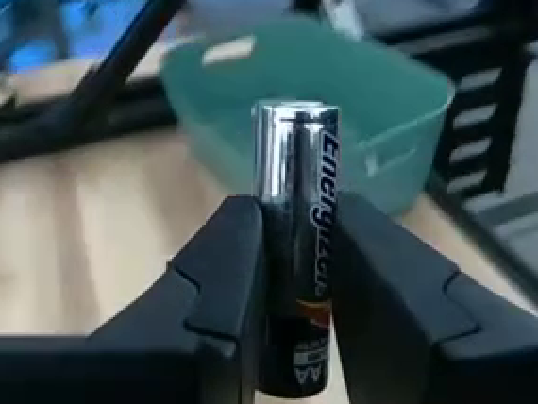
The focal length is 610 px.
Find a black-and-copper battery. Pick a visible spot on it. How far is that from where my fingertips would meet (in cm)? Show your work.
Where the fingertips would meet: pixel (299, 224), depth ≈ 11.0 cm
Black-and-copper battery: pixel (297, 123), depth ≈ 9.7 cm
Ahead = object depth - fingertip depth = 9.7 - 11.0 = -1.3 cm
Right of the fingertips ≈ -0.1 cm
Down from the fingertips ≈ -1.8 cm
Distance = √(ahead² + right² + down²) = √((-1.3)² + (-0.1)² + (-1.8)²) = 2.2 cm
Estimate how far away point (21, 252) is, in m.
0.411
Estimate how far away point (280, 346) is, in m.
0.096
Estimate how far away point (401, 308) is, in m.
0.066
